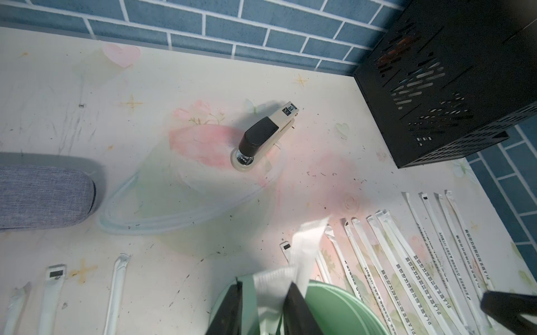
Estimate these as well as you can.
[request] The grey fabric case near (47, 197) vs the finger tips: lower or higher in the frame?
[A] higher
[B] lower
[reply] A
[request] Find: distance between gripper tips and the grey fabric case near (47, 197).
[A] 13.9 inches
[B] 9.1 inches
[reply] B
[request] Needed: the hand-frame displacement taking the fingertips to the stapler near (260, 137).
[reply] left by 0.1 inches, up by 0.8 inches and forward by 7.5 inches
